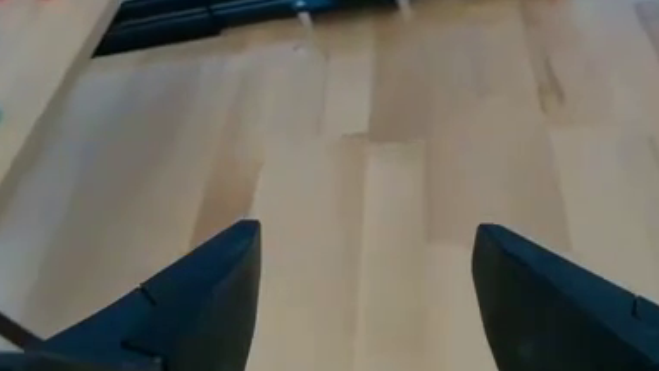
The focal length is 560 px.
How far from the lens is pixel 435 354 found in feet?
1.147

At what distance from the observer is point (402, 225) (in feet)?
1.355

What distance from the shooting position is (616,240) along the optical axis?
0.364m

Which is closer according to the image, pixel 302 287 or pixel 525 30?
pixel 302 287

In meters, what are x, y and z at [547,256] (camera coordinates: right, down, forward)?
(0.034, 0.011, 0.088)

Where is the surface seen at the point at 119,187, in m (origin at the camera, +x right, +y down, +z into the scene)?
(-0.195, 0.001, 0.514)

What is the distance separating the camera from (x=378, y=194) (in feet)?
1.429

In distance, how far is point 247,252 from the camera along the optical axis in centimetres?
8.9

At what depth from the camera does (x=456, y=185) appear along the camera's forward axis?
0.422 metres

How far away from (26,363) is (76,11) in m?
0.468

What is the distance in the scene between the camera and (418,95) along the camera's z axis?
49.1cm

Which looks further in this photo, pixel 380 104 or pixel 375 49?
pixel 375 49

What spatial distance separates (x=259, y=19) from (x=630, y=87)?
38.3 centimetres

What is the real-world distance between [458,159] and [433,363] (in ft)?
0.527

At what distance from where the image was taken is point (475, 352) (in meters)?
0.343

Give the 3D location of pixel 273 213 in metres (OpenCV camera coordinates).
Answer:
(-0.045, 0.022, 0.451)

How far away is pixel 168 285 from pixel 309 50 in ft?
1.693

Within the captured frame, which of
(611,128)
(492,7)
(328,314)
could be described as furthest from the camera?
(492,7)

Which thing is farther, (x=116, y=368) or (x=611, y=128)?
(x=611, y=128)

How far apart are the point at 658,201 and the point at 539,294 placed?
34.9 cm

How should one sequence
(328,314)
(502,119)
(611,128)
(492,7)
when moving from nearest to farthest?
1. (328,314)
2. (611,128)
3. (502,119)
4. (492,7)

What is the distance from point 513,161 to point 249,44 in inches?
12.71

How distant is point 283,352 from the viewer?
1.232ft
